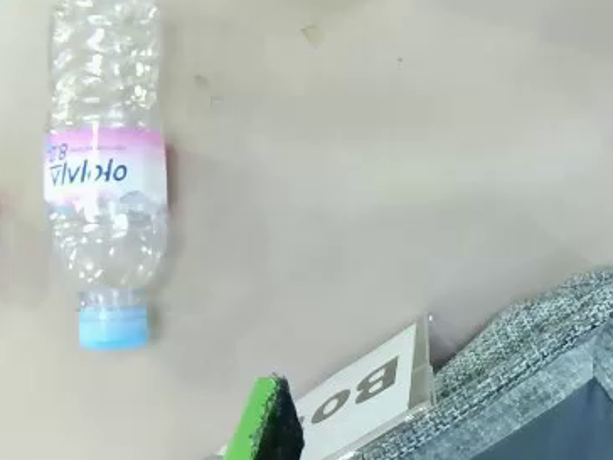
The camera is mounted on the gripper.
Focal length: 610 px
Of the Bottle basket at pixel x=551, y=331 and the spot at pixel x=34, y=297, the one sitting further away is the spot at pixel x=34, y=297.
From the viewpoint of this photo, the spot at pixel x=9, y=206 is 33 centimeters away.
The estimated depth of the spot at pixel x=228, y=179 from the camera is 28 centimeters.
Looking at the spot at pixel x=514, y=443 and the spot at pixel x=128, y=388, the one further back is the spot at pixel x=128, y=388.
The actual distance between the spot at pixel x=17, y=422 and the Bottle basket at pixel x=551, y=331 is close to 30 centimeters.
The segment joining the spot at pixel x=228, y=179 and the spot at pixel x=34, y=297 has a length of 14 centimeters.
